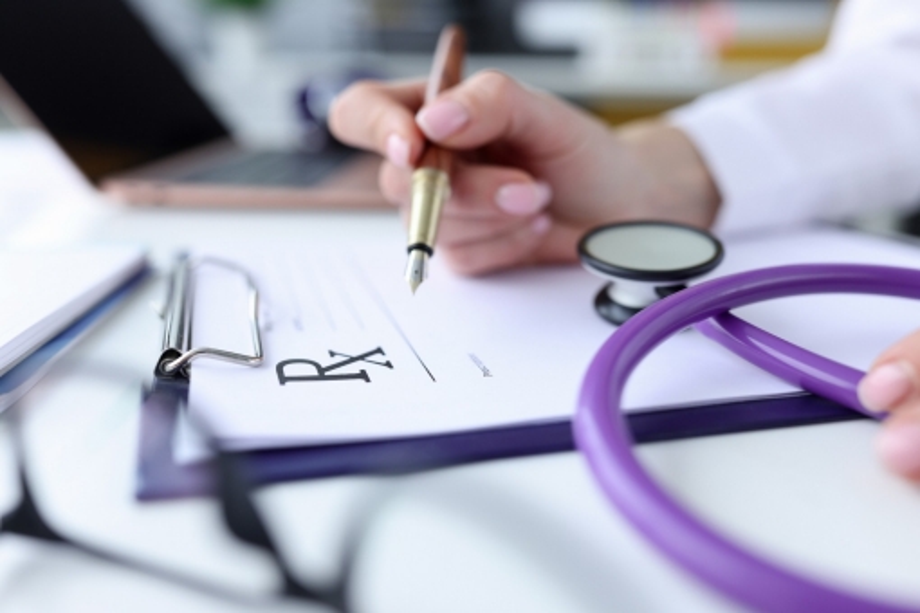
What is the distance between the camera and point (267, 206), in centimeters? Roughly 52.8 cm
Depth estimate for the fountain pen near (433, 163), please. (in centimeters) Roughly 35.9 cm
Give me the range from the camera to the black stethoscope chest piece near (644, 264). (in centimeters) Roughly 33.1 cm
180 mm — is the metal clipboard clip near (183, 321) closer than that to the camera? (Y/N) N
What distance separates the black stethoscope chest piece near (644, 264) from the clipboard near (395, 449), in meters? Roughly 0.113 m
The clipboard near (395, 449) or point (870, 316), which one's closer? The clipboard near (395, 449)
